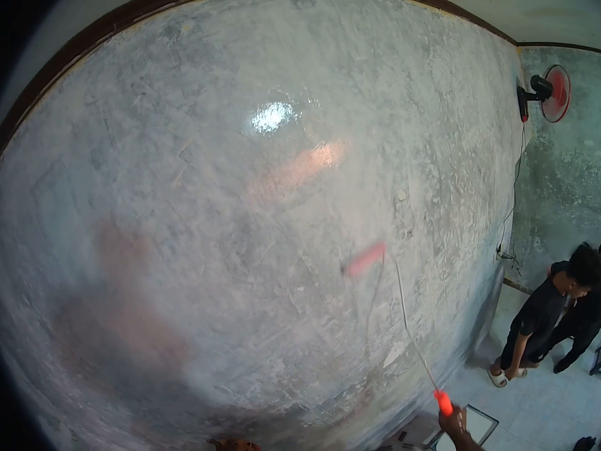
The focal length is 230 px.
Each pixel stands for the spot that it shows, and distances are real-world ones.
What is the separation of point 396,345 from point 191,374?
0.64 m

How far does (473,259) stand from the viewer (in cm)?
79.6

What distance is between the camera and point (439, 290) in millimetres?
698

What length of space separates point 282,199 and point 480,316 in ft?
5.34

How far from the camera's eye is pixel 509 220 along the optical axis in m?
0.98

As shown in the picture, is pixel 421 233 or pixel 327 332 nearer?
pixel 327 332

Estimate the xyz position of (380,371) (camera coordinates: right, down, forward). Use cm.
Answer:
(27.0, 52.8, 67.4)

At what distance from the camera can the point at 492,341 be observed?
1.67 metres

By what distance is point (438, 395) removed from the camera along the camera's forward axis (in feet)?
1.28

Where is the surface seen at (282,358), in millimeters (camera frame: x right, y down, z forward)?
(-49, 297, 459)

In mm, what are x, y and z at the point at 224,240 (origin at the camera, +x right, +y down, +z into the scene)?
(-119, 23, 346)

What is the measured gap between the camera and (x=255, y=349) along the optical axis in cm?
42.3

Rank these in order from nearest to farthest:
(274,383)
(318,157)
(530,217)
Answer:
1. (318,157)
2. (274,383)
3. (530,217)

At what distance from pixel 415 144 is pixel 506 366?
5.025 ft

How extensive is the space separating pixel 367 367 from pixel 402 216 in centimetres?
50.1

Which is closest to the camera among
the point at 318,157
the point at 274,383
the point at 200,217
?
the point at 200,217

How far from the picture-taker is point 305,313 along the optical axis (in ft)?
1.48

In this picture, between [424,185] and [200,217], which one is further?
[424,185]

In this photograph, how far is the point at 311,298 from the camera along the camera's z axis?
448 millimetres

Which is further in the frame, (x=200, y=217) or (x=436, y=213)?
(x=436, y=213)

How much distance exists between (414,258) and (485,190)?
1.645 ft

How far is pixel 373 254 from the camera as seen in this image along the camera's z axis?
0.49 m

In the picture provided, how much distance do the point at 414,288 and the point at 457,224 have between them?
0.876 feet
